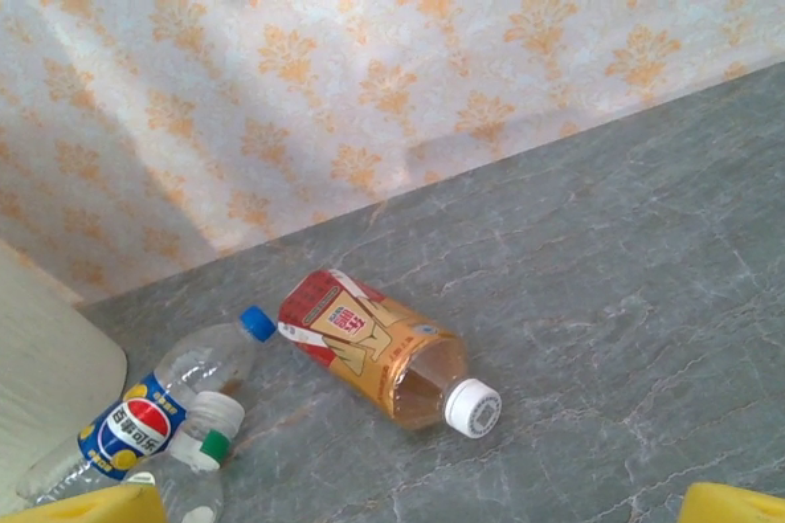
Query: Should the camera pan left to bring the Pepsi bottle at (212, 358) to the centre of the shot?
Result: yes
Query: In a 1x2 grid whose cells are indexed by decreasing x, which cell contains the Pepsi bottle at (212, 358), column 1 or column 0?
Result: column 1
